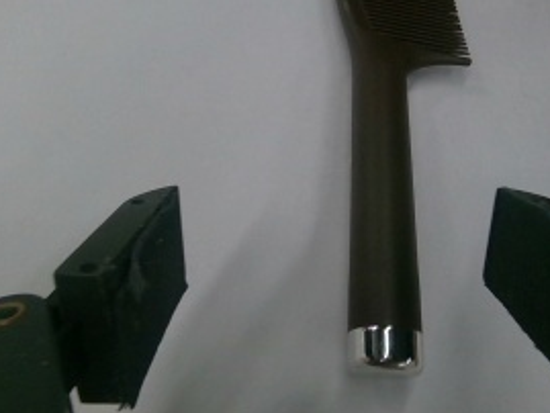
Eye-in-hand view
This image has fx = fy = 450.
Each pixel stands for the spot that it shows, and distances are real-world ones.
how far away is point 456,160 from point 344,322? Point 344,322 and point 456,160 are 2.8 inches apart.
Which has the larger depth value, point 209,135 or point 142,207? Of point 209,135 and point 142,207, the one farther from the camera is point 209,135.
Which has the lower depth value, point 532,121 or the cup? This photo doesn't show any cup.
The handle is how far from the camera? From where the picture was taken, the handle is about 4.9 inches away.
